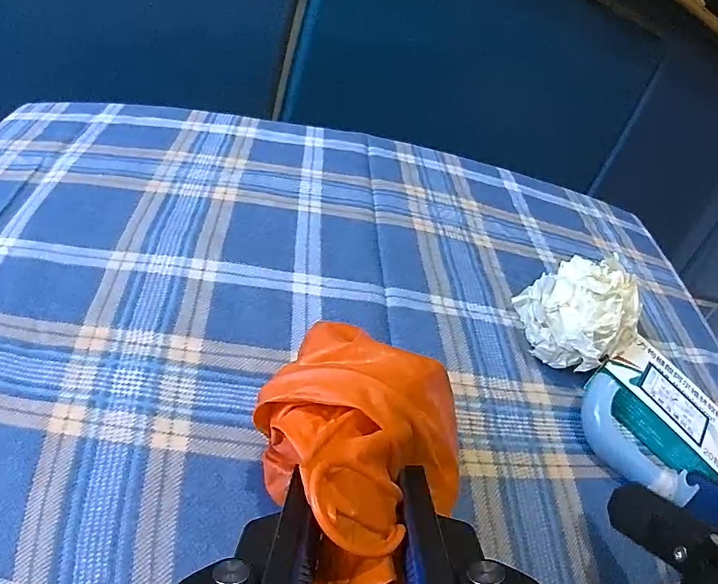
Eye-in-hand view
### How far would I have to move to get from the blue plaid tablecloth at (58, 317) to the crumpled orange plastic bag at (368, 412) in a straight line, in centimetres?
14.1

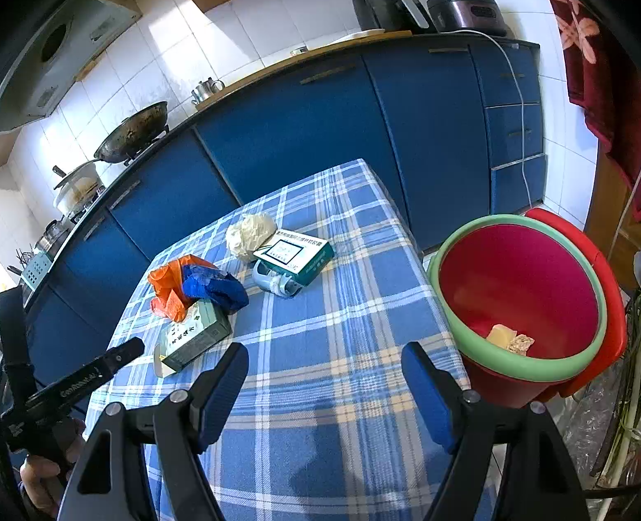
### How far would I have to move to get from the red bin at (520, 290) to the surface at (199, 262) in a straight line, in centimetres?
49.2

